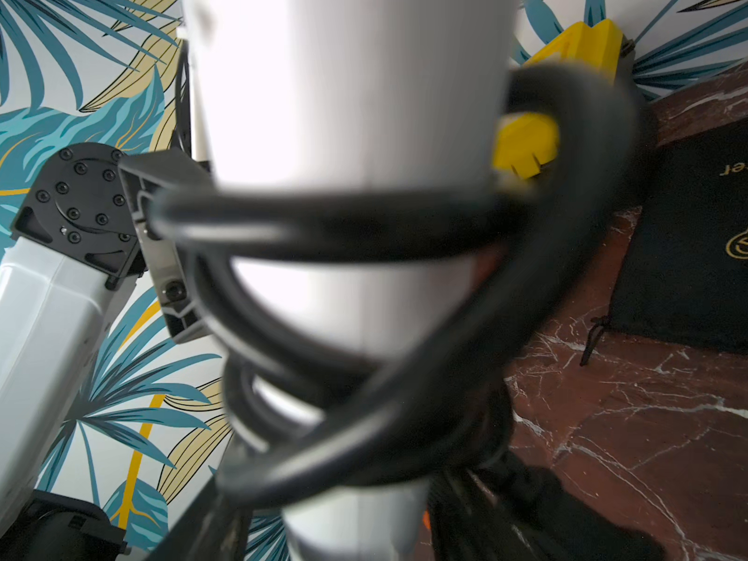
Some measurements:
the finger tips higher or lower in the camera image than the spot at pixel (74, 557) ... higher
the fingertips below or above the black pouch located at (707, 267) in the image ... below
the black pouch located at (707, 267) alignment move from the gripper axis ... right: 359 millimetres / down: 42 millimetres
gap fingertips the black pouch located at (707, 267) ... 422 millimetres
